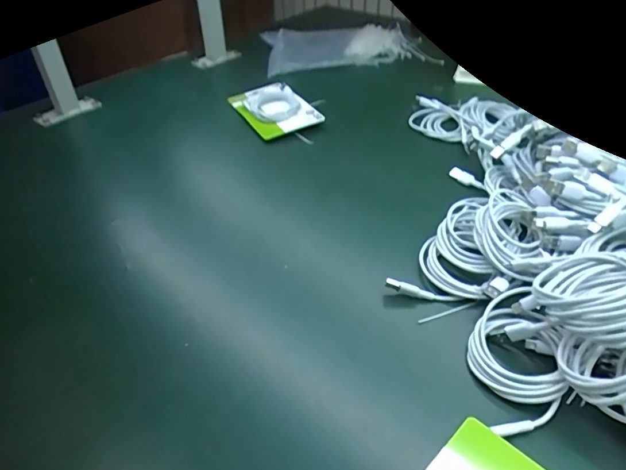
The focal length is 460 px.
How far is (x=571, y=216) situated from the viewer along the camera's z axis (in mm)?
425

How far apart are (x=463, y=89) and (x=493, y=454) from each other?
2.099 feet

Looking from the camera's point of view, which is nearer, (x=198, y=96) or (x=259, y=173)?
(x=259, y=173)

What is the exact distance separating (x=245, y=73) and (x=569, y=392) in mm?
1283

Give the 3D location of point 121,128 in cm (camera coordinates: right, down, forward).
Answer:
(-31.6, -17.5, 75.2)

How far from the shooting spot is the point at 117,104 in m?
0.707

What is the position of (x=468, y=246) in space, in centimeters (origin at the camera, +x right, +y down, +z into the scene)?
(15.8, 1.2, 46.3)

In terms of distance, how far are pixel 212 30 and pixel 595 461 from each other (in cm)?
79.0

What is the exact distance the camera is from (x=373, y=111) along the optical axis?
69.6cm

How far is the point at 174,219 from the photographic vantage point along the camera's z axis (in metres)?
0.586

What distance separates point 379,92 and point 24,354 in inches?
24.30

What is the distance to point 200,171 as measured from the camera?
2.105 ft

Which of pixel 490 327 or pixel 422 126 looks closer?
pixel 490 327

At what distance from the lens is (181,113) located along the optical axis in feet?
2.779

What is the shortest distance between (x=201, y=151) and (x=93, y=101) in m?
0.197

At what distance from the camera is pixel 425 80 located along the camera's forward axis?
78.4cm

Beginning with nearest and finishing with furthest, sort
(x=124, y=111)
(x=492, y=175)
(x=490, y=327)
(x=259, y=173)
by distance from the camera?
(x=490, y=327), (x=492, y=175), (x=259, y=173), (x=124, y=111)

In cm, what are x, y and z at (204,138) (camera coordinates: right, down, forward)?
(-16.1, -14.3, 67.3)

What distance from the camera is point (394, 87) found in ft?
2.500

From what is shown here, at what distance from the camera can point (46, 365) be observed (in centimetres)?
55.1

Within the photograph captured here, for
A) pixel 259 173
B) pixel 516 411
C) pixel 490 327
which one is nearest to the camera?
pixel 516 411

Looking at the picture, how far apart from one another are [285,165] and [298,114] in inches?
3.28

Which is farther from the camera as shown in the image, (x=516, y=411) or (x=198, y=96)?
(x=198, y=96)
